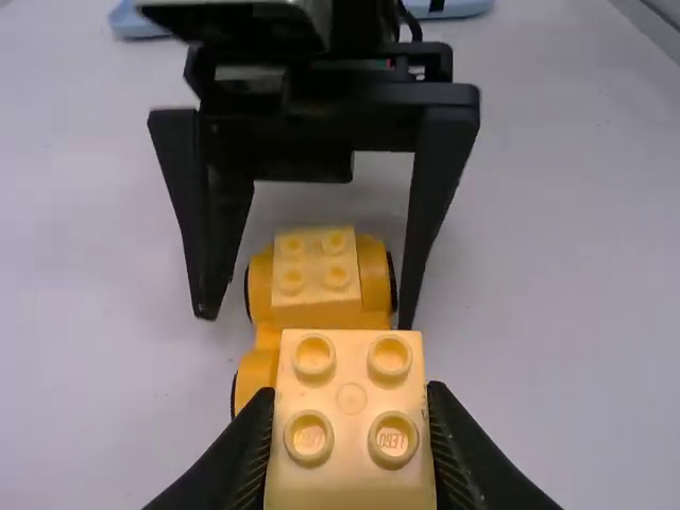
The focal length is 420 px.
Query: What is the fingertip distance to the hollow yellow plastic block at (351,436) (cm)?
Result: 1.1 cm
